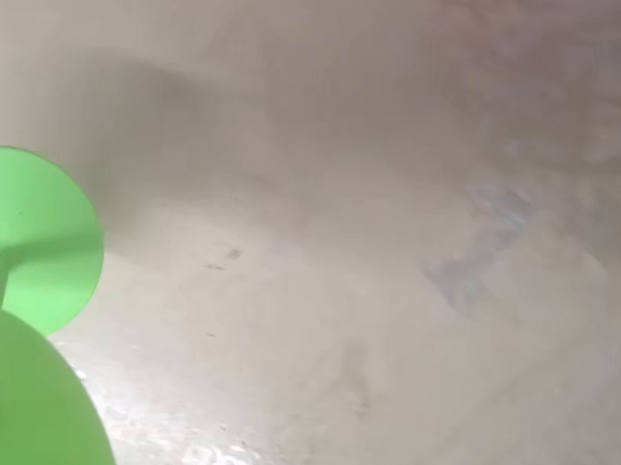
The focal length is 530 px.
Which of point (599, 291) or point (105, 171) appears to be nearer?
point (105, 171)

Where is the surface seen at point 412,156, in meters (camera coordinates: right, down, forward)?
(0.042, -0.032, 0.282)

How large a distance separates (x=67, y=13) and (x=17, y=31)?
0.090 ft

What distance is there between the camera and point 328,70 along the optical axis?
0.897 feet

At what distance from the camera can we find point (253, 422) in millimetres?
276

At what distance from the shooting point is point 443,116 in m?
0.283

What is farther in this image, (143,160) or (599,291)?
(599,291)

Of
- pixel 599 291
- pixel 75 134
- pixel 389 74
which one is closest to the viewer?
pixel 75 134

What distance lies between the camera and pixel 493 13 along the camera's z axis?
28.4cm

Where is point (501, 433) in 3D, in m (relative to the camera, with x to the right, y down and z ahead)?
(0.085, 0.091, 0.296)

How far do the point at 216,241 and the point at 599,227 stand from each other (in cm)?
17.0

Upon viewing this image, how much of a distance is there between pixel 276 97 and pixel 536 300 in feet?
0.488

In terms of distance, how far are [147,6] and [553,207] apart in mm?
207

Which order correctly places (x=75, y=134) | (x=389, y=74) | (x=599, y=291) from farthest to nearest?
(x=599, y=291) → (x=389, y=74) → (x=75, y=134)

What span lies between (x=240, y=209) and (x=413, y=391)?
118 mm

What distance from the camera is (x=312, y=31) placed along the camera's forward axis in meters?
0.271

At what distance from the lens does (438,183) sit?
11.20 inches

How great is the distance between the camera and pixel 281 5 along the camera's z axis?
26.8cm

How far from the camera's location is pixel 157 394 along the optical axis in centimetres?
26.7

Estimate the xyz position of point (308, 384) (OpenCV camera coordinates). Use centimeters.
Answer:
(-0.3, 7.1, 28.0)

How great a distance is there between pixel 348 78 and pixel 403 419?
0.156 metres

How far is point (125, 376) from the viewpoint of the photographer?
0.264m
